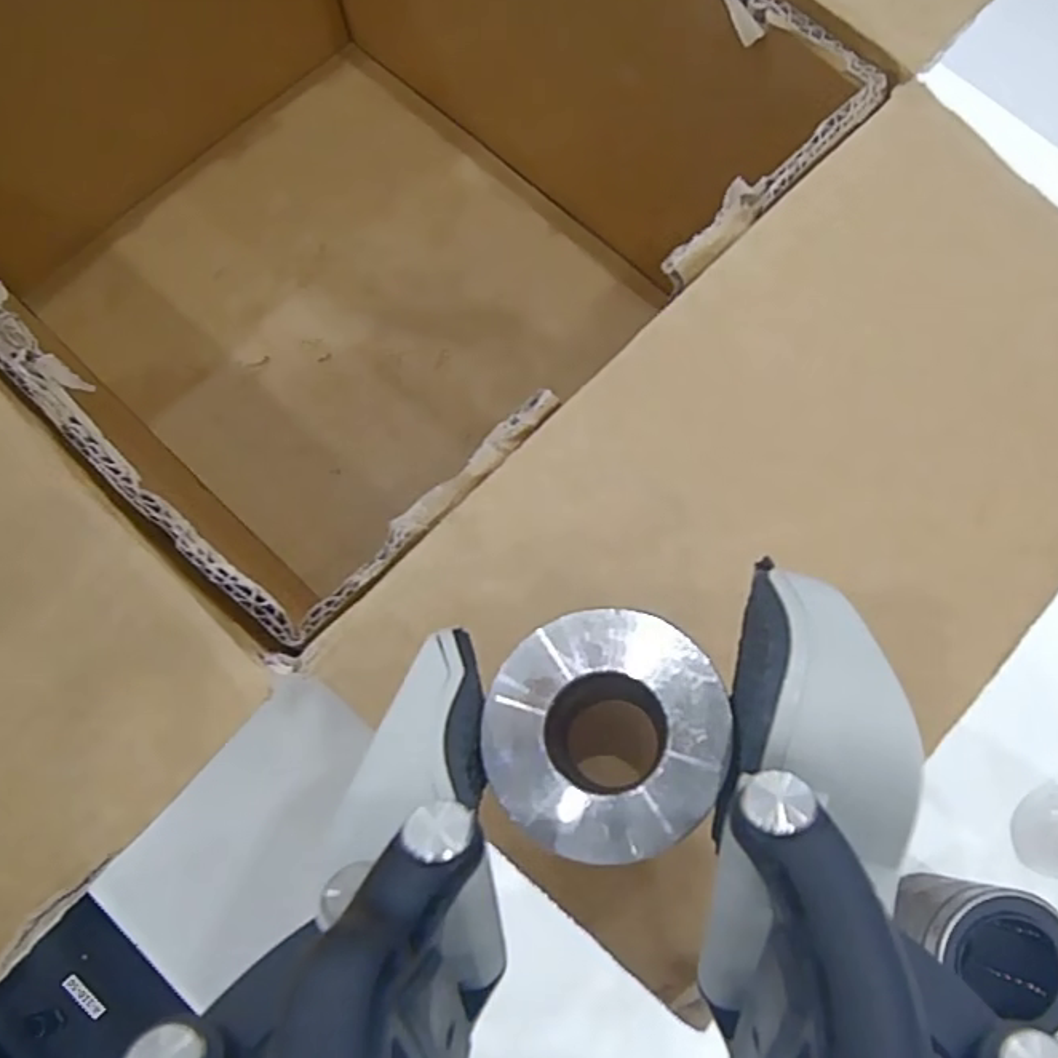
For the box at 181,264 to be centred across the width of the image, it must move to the right.
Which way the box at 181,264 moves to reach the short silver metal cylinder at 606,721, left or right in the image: right.
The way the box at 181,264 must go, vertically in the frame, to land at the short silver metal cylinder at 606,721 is down.
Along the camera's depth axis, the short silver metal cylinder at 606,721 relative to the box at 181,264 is closer.
